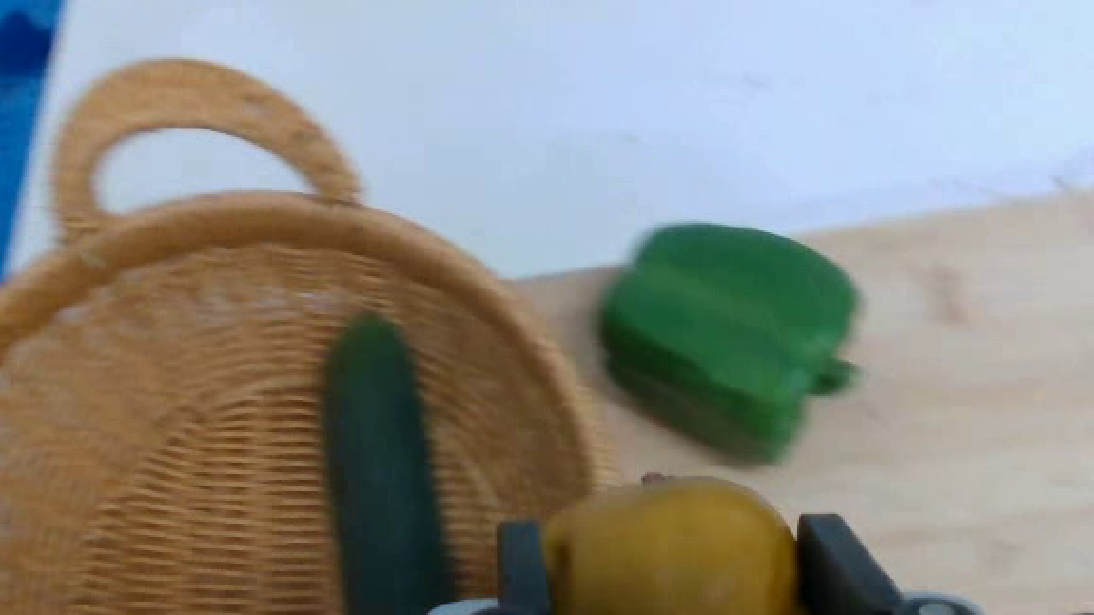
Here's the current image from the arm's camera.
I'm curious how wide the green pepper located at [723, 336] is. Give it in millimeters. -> 83 millimeters
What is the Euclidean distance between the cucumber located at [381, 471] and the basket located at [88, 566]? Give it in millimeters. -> 134 millimeters
